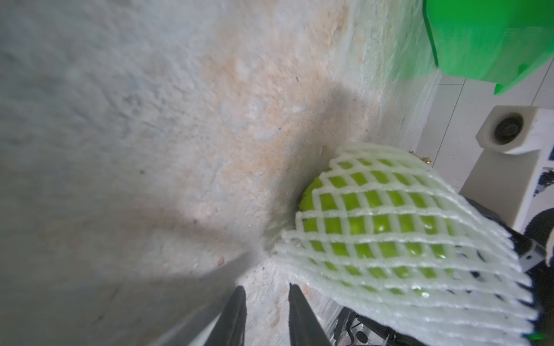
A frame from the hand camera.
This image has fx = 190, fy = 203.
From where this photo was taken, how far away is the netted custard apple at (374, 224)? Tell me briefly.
Depth: 8.0 cm.
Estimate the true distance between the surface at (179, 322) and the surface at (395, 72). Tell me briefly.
Just about 22.6 cm.
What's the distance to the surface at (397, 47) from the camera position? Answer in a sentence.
It's 15.8 cm away.
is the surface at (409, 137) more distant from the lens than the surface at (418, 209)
yes
